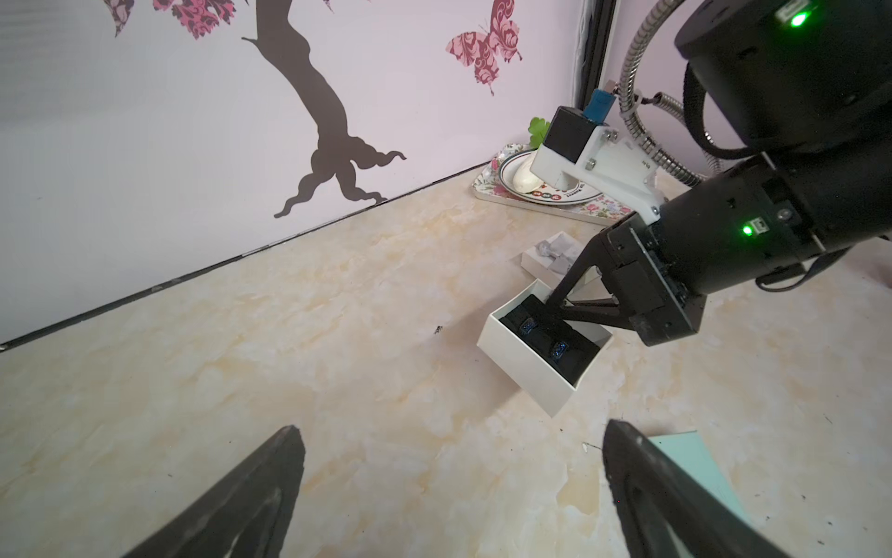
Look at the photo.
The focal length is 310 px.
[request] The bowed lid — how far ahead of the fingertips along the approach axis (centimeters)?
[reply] about 32.1 centimetres
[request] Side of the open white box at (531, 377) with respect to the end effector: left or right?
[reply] right
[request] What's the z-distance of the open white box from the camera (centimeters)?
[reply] about 22.0 centimetres
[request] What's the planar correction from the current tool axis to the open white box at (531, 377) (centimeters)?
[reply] right: 5.8 centimetres / down: 7.6 centimetres
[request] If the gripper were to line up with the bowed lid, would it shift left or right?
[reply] right
